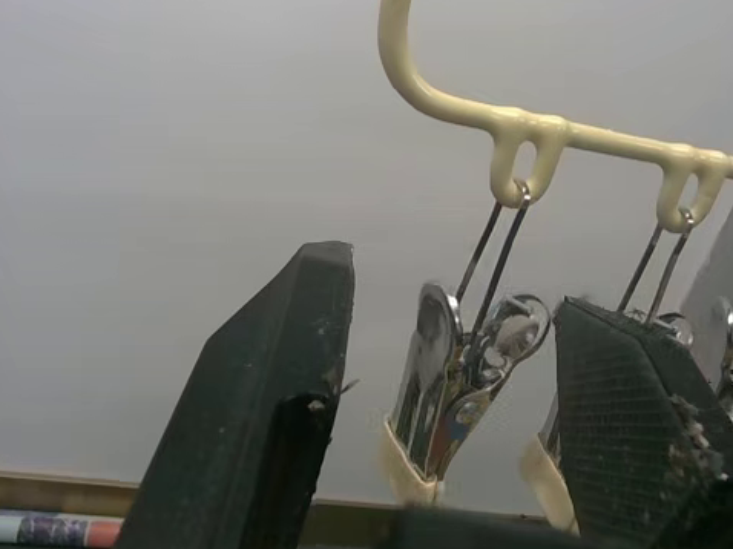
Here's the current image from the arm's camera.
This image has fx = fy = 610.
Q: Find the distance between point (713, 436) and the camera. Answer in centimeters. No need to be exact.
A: 6
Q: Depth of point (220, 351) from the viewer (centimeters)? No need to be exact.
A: 7
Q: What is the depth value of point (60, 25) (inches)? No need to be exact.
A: 21
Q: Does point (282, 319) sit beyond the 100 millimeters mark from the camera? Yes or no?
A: no
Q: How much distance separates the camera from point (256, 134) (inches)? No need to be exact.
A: 23
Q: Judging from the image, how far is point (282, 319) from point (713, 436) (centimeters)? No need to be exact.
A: 5
